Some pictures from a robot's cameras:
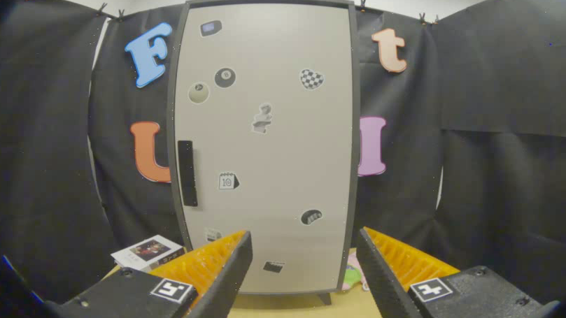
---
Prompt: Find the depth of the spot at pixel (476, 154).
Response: Maybe 78.5 centimetres.

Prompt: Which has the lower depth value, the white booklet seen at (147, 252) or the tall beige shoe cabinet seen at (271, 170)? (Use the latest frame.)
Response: Looks like the tall beige shoe cabinet.

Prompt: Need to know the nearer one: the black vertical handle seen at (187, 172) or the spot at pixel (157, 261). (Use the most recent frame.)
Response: The black vertical handle seen at (187, 172) is closer.

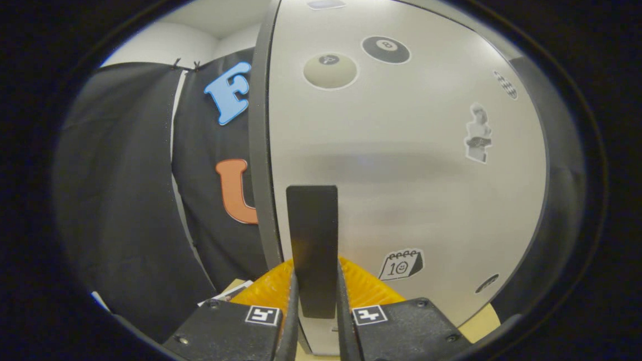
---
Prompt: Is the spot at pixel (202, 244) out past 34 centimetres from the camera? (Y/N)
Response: Y

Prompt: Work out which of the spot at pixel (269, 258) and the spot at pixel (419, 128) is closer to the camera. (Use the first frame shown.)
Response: The closer one is the spot at pixel (269, 258).

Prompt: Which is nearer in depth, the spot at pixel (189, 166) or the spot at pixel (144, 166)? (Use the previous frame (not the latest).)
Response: The spot at pixel (189, 166), it seems.

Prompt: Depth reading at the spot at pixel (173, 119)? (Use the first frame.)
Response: Depth: 42.9 centimetres.

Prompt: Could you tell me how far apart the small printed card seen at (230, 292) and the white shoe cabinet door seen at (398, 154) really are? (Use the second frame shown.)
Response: roughly 69.8 centimetres

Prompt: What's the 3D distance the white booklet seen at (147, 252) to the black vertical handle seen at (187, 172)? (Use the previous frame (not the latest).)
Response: That's roughly 54.3 centimetres.

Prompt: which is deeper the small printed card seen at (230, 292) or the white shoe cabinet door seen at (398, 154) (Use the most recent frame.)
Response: The small printed card is deeper.

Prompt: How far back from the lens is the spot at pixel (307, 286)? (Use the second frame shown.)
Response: Maybe 11.1 centimetres.

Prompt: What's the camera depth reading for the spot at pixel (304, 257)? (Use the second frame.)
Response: Looks like 11.0 centimetres.

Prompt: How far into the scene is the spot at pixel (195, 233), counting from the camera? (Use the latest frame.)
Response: I'd say 69.5 centimetres.

